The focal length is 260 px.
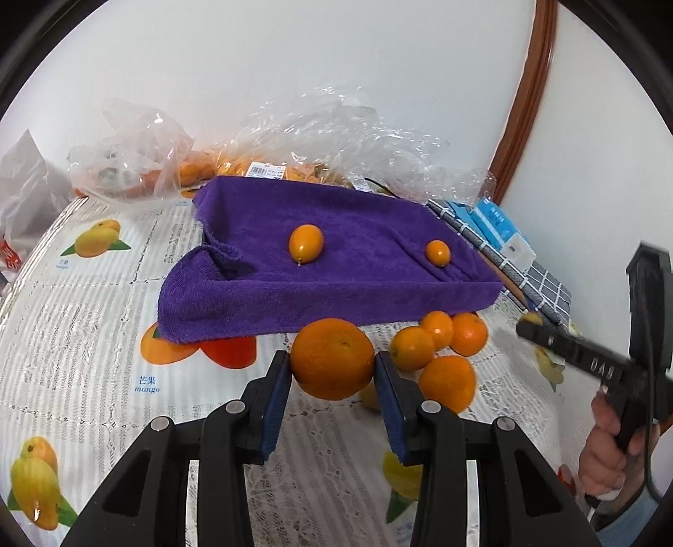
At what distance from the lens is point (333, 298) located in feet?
0.58

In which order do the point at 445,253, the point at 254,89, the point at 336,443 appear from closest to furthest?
the point at 336,443
the point at 445,253
the point at 254,89

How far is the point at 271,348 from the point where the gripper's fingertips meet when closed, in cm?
5.7

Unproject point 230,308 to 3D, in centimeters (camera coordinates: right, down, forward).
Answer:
(-6.3, 1.0, 15.2)

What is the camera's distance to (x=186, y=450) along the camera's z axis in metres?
0.06

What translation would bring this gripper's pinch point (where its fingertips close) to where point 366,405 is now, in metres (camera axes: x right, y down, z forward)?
(0.022, 0.036, 0.020)

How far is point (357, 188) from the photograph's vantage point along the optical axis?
0.40 m

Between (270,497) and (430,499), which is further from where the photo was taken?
(270,497)

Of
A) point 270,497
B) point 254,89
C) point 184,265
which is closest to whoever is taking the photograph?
point 270,497

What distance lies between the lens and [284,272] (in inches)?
8.60

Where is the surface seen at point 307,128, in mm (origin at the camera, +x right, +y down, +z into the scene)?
(-44, -293, 398)

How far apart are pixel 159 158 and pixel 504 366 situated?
1.397 feet

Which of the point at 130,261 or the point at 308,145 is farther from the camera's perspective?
the point at 308,145

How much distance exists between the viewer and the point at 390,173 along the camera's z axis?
46.2 cm

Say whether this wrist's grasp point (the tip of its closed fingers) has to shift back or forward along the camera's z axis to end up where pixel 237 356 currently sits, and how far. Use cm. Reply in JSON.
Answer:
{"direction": "forward", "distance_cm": 2.5}

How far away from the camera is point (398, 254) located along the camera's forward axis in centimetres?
30.9

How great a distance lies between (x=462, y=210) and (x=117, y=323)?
1.835 ft

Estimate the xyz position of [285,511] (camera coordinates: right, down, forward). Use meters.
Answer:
(-0.023, 0.108, 0.091)

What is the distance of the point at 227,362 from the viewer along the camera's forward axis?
0.491 feet

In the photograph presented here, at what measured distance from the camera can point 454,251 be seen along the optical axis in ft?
1.11

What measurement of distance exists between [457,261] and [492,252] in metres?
0.07

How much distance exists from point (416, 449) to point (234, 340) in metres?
0.14

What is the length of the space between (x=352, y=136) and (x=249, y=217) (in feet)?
0.95

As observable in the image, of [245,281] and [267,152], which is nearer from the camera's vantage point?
[245,281]

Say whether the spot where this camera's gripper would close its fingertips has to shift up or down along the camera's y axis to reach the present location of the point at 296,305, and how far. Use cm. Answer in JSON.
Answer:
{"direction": "up", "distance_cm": 2.6}

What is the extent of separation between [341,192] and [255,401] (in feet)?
1.06

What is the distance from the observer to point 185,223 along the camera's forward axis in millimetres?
248
